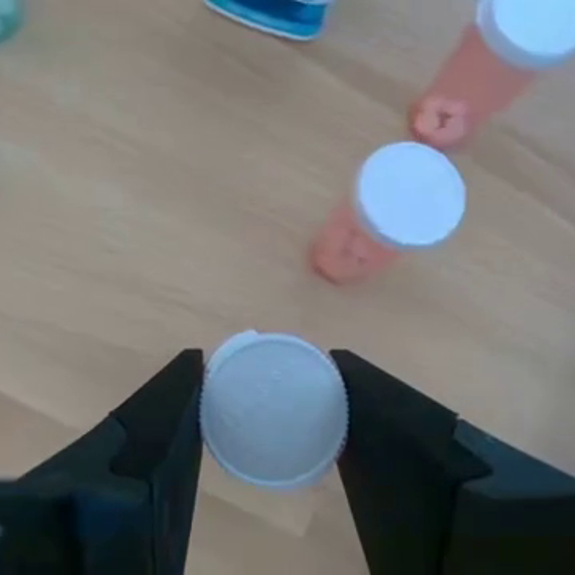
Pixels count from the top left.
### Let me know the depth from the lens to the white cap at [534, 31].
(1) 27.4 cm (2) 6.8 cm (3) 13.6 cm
(3) 13.6 cm

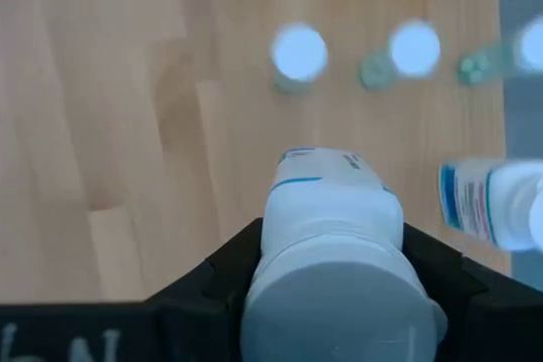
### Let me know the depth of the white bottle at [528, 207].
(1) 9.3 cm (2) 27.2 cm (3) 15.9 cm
(3) 15.9 cm

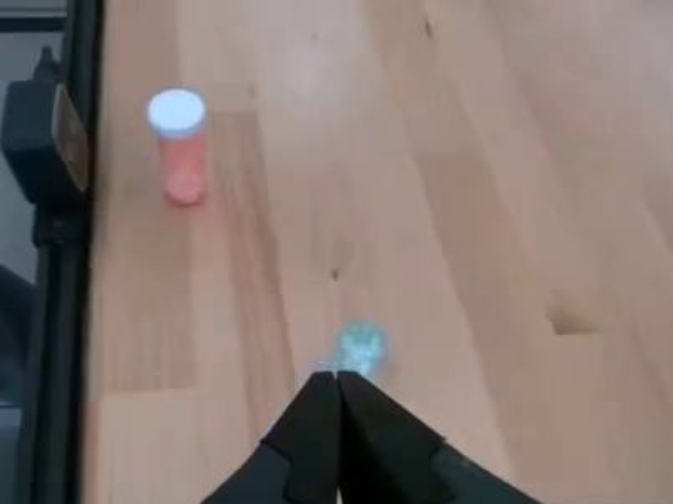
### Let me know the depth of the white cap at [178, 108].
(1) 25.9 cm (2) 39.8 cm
(1) 25.9 cm

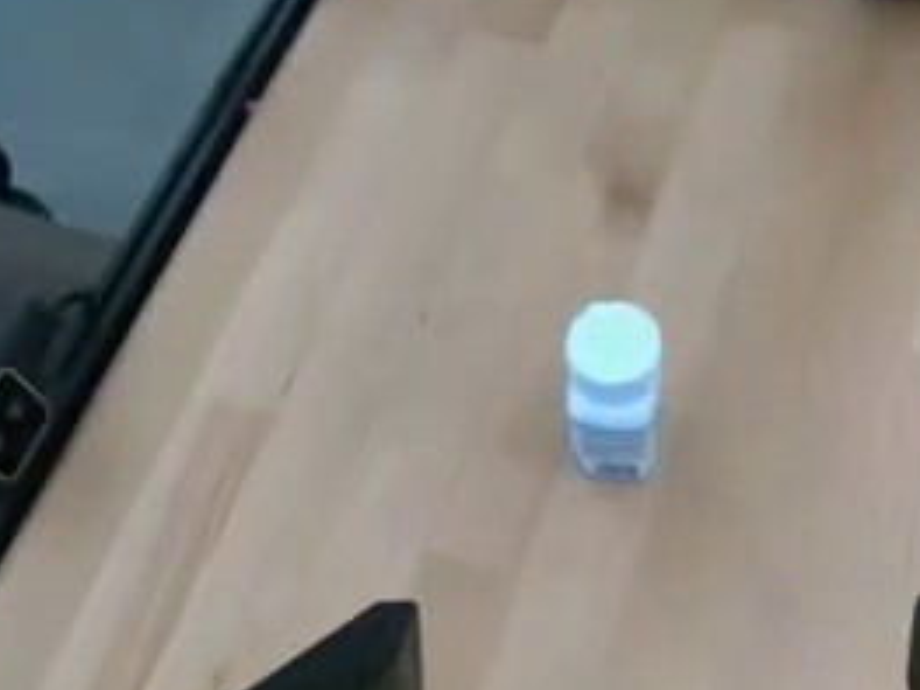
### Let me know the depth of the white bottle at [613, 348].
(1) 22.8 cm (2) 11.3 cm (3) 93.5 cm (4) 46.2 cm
(4) 46.2 cm

